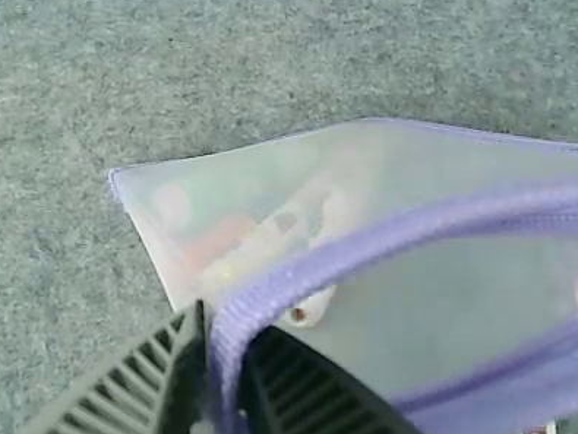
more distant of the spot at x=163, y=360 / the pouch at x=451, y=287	The pouch at x=451, y=287
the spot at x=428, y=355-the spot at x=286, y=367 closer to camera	The spot at x=286, y=367
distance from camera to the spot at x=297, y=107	13 inches
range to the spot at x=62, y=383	11 inches
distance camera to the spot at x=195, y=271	11 inches
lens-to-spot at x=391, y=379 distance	11 inches
